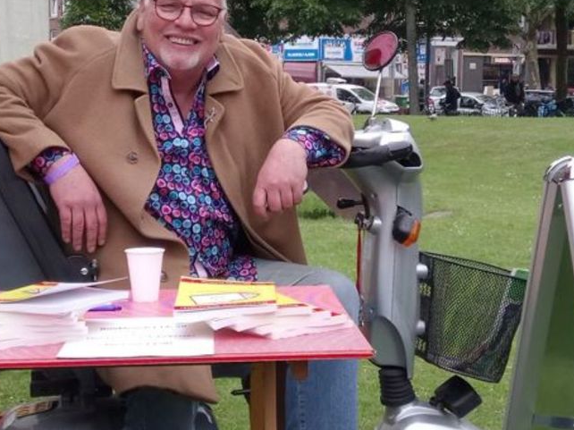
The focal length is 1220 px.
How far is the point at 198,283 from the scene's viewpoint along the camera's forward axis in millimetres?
2587

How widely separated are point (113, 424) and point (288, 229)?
2.28 feet

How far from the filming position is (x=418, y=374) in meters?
5.59

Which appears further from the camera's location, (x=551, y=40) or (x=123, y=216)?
(x=551, y=40)

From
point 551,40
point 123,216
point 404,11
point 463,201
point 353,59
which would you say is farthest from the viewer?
point 551,40

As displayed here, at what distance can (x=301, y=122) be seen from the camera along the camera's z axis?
10.5 ft

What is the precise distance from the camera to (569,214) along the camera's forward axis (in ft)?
7.34

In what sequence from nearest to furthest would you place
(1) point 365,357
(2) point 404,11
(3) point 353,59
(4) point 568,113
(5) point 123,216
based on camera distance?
(1) point 365,357, (5) point 123,216, (2) point 404,11, (4) point 568,113, (3) point 353,59

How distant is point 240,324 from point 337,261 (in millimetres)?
6030

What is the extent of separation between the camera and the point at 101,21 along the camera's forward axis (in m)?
33.6

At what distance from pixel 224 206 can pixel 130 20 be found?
573 millimetres

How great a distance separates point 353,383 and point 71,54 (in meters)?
1.12

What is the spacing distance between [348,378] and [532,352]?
23.0 inches

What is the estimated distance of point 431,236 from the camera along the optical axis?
31.7 ft

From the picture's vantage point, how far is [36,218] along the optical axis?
9.72ft

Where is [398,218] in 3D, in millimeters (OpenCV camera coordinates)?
(300, 10, 3294)

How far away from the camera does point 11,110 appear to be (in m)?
3.03

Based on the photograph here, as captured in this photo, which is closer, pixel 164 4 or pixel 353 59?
pixel 164 4

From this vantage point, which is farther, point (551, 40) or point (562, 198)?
point (551, 40)

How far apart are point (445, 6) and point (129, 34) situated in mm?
30123

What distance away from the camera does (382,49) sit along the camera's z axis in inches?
141

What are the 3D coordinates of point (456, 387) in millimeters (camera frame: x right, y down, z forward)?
(476, 486, 3417)

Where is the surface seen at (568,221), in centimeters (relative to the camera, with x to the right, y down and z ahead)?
(52, 1, 224)
